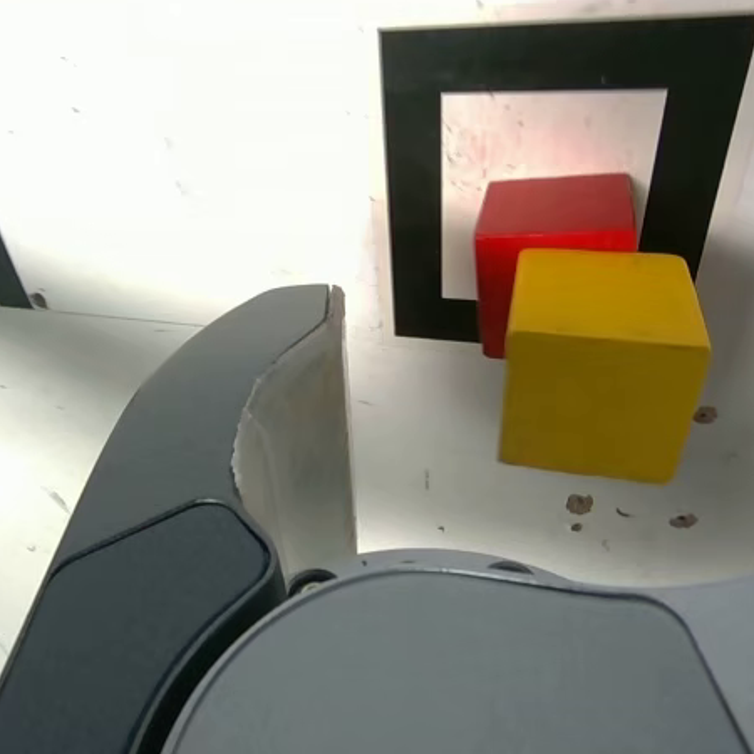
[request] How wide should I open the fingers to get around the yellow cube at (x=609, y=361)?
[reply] 4.0 cm
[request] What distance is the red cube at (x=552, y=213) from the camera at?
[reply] 17.7 cm
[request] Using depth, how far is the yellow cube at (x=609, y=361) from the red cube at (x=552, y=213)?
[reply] 5.6 cm
